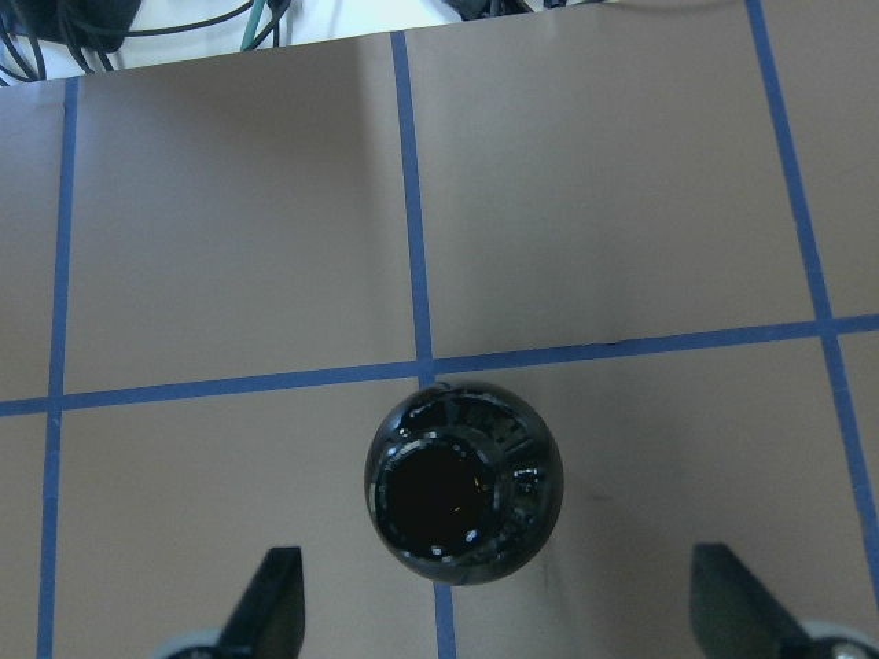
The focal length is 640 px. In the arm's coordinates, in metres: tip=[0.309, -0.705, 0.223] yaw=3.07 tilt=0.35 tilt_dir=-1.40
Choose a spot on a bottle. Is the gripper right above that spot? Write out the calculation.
Bottle: at (462, 474)
Where the gripper would land: (494, 542)
Gap right in the image ≈ -0.005 m
Gap up in the image ≈ 0.021 m
Image right, in the arm's axes = (cos(yaw), sin(yaw)) = (cos(3.07), sin(3.07)) = (-0.997, 0.072)
Image up, in the arm's axes = (-sin(yaw), cos(yaw)) = (-0.072, -0.997)
Move = gap right × image right + gap up × image up = -0.005 × (-0.997, 0.072) + 0.021 × (-0.072, -0.997) = (0.003, -0.021) m
New position = tip + move = (0.309, -0.705) + (0.003, -0.021) = (0.312, -0.726) m
Length of the move = √(0.003² + (-0.021)²) = 0.021 m
Lined up (within 0.02 m)? 0.021 ≥ 0.02, so no
